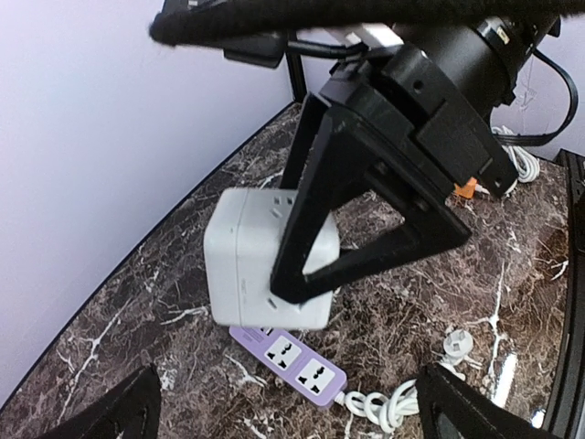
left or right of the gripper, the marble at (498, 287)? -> right
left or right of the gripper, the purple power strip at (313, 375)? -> right
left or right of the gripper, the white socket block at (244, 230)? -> left
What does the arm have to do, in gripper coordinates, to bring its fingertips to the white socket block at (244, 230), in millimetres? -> left 19 mm, up 32 mm, forward 51 mm
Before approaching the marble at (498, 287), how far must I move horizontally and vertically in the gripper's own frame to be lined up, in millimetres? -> right 299 mm, down 148 mm
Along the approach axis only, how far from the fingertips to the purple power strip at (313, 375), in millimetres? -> 163 mm
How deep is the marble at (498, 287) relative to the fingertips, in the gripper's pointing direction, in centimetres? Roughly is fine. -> 24 cm
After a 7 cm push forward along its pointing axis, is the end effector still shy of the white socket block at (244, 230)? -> no
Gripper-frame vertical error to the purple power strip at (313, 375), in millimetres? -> down 203 mm
